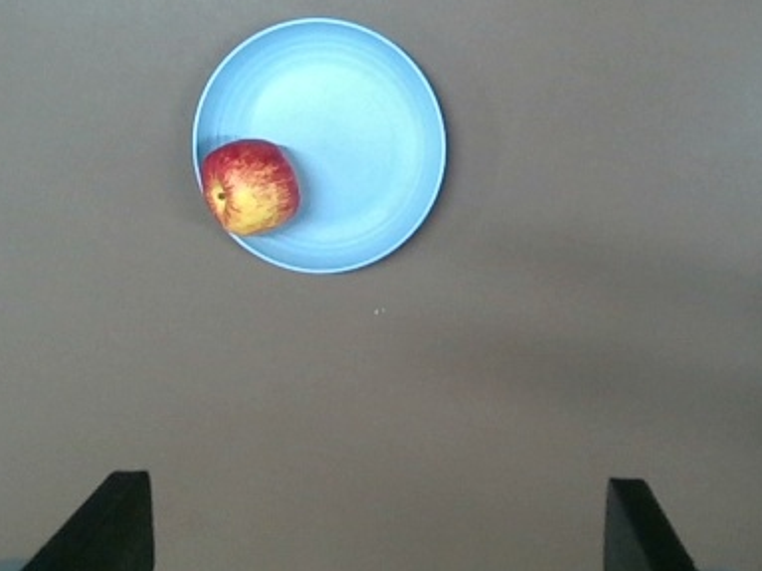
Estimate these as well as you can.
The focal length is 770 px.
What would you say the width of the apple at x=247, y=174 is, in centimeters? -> 6.9 cm
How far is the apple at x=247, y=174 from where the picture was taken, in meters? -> 0.567 m
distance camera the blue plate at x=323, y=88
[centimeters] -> 61.1 cm
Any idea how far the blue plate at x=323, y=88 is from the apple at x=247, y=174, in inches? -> 3.8 in
